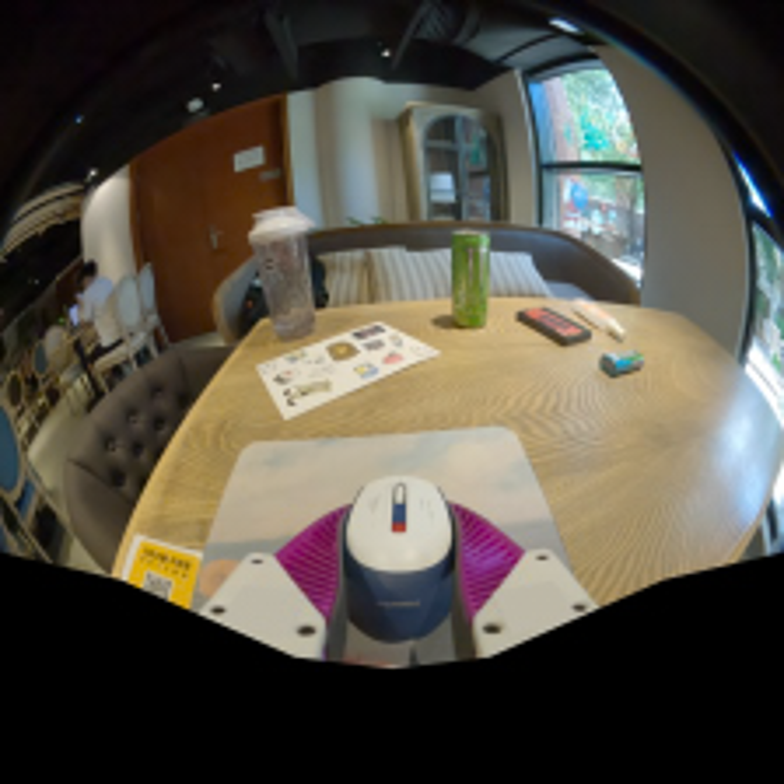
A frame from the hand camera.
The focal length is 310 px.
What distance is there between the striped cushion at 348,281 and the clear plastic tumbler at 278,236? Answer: 93.3 cm.
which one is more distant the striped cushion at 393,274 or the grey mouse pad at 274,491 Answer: The striped cushion.
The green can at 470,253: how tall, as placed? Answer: 14.2 cm.
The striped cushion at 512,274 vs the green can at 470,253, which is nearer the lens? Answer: The green can.
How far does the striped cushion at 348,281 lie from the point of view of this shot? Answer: 128.1 cm.
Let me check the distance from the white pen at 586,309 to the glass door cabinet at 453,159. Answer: 237.2 cm.
